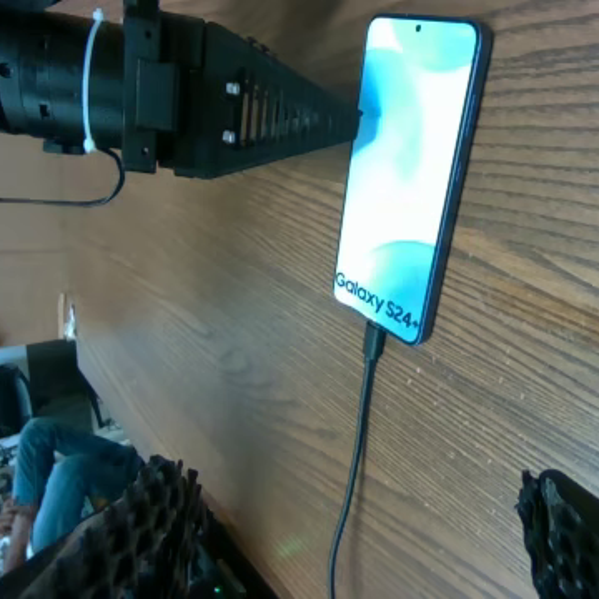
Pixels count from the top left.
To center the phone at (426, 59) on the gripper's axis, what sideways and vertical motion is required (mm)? 24 to the right, 68 up
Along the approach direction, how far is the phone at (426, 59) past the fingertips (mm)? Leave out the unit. 201
